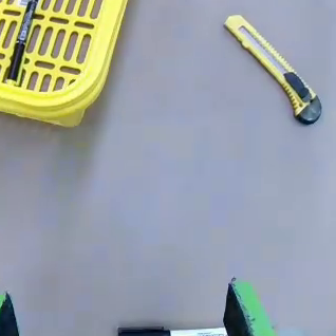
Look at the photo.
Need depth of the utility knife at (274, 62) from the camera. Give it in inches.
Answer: 15.8
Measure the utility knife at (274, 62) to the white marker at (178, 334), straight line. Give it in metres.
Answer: 0.300
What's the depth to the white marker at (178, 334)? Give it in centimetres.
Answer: 34.7
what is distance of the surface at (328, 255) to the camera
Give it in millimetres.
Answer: 387
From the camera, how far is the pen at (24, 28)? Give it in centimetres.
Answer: 35.5
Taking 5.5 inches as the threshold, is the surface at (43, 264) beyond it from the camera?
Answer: Yes
